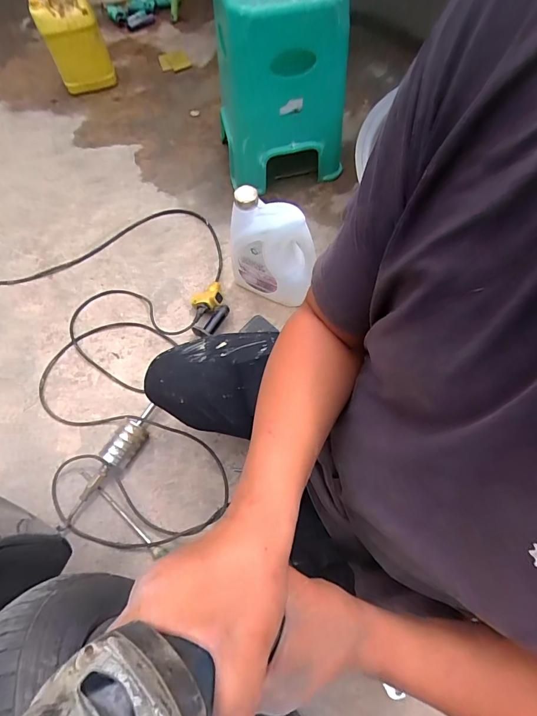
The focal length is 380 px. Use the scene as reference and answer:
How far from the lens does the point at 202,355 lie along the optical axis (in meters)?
0.678

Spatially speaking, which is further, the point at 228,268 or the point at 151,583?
the point at 228,268

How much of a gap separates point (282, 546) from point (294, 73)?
125.5 centimetres

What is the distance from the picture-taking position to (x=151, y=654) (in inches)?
7.63

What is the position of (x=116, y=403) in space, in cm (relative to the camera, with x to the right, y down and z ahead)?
(-38.7, 11.5, 98.0)

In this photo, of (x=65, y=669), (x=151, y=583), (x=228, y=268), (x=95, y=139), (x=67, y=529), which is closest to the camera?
(x=65, y=669)

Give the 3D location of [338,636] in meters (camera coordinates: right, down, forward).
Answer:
(0.053, 0.208, 0.286)

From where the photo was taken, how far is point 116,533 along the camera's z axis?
0.847 meters

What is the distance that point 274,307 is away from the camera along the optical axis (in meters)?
1.101

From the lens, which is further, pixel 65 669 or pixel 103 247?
pixel 103 247

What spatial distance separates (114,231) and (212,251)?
0.358 metres

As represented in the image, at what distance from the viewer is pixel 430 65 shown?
216 mm

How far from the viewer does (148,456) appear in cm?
92.0

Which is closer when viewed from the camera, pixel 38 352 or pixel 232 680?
pixel 232 680

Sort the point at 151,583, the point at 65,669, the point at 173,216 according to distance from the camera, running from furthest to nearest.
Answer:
the point at 173,216 > the point at 151,583 > the point at 65,669

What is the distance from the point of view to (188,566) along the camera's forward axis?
0.240m

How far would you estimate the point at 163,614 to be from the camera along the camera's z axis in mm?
218

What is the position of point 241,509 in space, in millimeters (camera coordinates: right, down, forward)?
(-20, 110, 277)

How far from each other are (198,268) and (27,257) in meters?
0.559

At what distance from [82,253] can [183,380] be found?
0.766 metres

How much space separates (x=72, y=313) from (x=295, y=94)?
3.009ft

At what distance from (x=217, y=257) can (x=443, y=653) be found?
1.076 metres

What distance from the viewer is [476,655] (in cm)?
29.7
